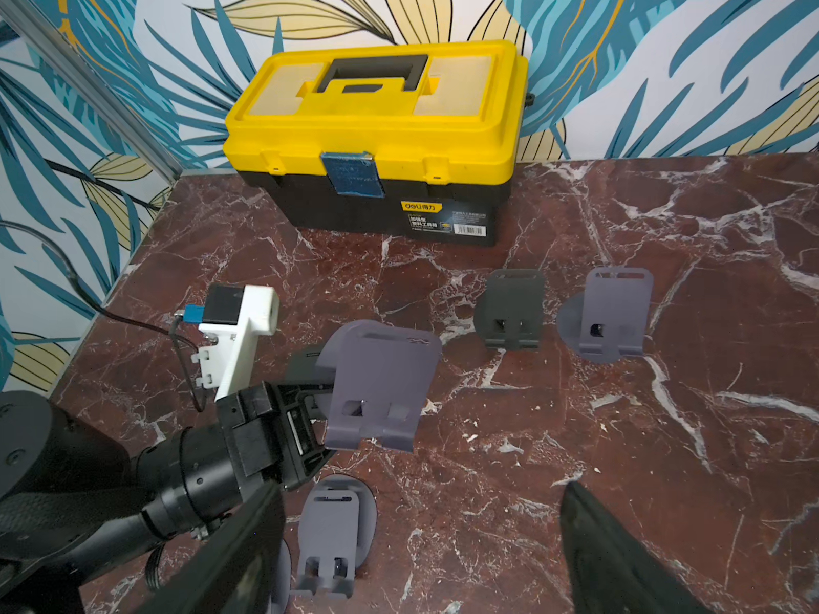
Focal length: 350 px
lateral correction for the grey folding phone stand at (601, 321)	18.5 cm right
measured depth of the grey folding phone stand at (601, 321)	35.1 cm
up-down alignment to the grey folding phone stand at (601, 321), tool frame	8.4 cm down
